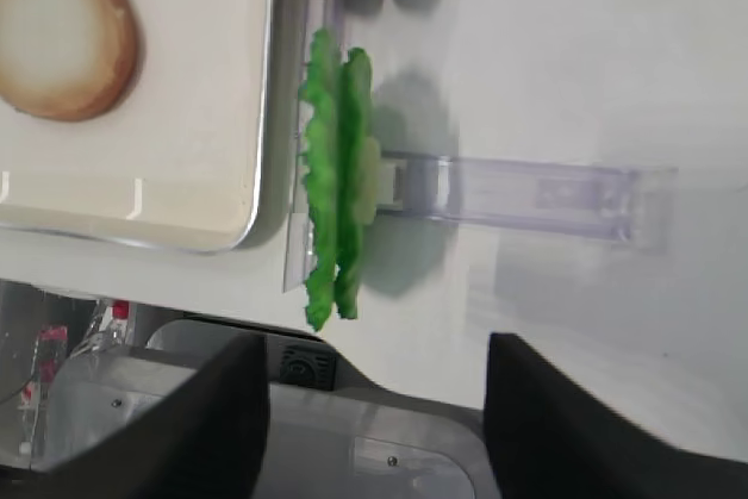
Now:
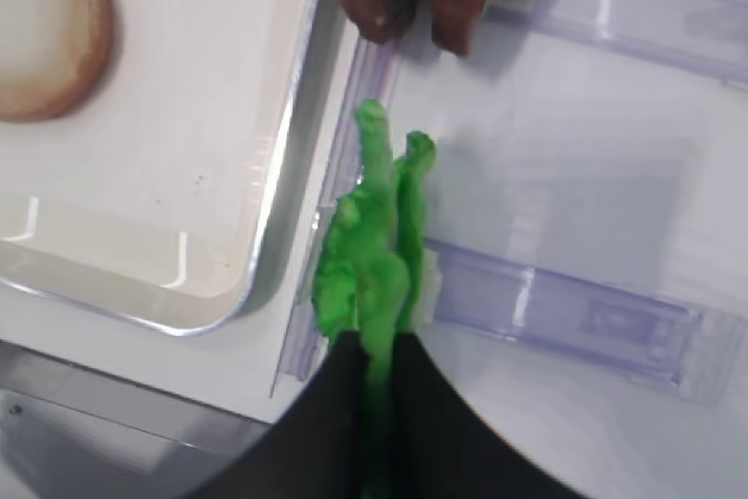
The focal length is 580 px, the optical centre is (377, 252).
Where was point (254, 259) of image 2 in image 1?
[256, 193]
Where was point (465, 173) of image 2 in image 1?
[417, 94]
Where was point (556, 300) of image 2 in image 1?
[511, 185]
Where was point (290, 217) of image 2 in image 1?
[286, 158]
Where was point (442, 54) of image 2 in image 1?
[382, 3]
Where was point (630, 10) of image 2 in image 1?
out of view
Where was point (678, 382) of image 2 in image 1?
[629, 236]
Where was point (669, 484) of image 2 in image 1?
[642, 330]
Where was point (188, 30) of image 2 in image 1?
[190, 27]
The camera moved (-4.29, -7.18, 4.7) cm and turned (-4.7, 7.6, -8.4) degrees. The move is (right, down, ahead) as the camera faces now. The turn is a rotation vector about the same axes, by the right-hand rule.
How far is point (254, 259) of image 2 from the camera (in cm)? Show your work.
Match in image 1: (256, 193)
Lens distortion: small
With the camera's turn undone = (256, 193) rotated by (4.7, -7.6, 8.4) degrees = (185, 118)
Parallax in y = 118 - 259 = -141 px
Pixels from centre = 118 - 252 = -134 px
Depth = (focal length · move down - pixels from centre · move ahead) / parallax = (580 · (-7.18) - (-134) · 4.7) / (-141) = (-4164.4 - (-629.8)) / (-141) = -3534.6 / (-141) = 25.1 cm
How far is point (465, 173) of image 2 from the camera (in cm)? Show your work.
Match in image 1: (417, 94)
Lens distortion: small
With the camera's turn undone = (417, 94) rotated by (4.7, -7.6, 8.4) degrees = (367, 44)
Parallax in y = 44 - 173 = -129 px
Pixels from centre = 44 - 252 = -208 px
Depth = (focal length · move down - pixels from centre · move ahead) / parallax = (580 · (-7.18) - (-208) · 4.7) / (-129) = (-4164.4 - (-977.6)) / (-129) = -3186.8 / (-129) = 24.7 cm
